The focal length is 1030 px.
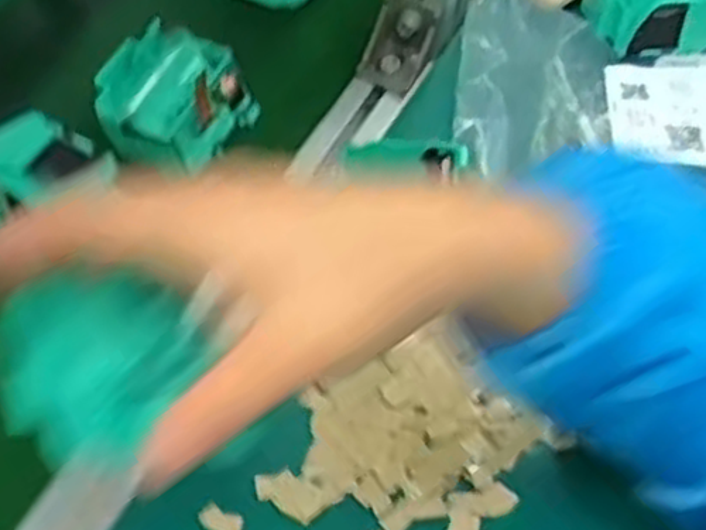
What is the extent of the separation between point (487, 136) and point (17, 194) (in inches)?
10.13

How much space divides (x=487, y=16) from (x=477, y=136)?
9.5 centimetres

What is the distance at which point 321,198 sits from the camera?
0.333m

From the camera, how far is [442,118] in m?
0.601

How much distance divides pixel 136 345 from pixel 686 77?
1.327 ft

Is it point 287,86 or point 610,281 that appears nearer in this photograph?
point 610,281

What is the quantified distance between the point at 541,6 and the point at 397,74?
0.311ft

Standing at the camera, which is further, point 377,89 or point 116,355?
point 377,89

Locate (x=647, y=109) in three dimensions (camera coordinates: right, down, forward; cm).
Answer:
(16.3, -8.5, 59.6)

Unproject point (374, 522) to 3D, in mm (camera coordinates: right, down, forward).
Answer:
(11, 127, 498)

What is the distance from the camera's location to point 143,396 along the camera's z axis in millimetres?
320

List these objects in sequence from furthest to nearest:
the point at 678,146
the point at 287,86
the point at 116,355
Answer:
the point at 287,86, the point at 678,146, the point at 116,355

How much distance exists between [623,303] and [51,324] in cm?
19.1

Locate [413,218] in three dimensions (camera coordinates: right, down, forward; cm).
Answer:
(1.9, -1.5, 33.8)

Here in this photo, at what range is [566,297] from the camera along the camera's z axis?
34.8cm

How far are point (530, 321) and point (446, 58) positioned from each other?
31.8 cm

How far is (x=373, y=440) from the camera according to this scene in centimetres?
51.6

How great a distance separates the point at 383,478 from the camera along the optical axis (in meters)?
0.507

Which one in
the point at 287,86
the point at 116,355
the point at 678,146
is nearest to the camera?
the point at 116,355

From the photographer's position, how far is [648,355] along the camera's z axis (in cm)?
36.1

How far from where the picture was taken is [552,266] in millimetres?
344

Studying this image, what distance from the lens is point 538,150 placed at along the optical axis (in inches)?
23.16
